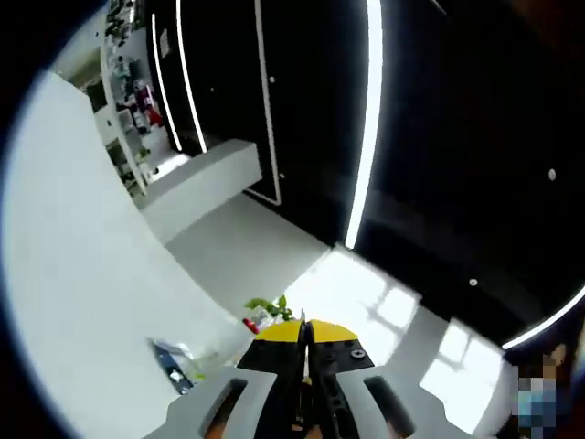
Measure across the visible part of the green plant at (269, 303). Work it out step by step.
Physical size ≈ 24.0 cm
Endpoints: (253, 298), (291, 310)
Apparent size = √((291 − 253)² + (310 − 298)²) = 40 px
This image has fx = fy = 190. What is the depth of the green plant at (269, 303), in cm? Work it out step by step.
Depth = focal length × physical size ÷ apparent size = 190 × 24.0 ÷ 40 = 114.0 cm
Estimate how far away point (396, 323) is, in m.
2.25
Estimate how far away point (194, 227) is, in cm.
340.2
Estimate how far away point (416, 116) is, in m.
1.36
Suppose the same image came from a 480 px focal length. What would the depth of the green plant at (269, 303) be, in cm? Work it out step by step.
Depth = focal length × physical size ÷ apparent size = 480 × 24.0 ÷ 40 = 288.0 cm
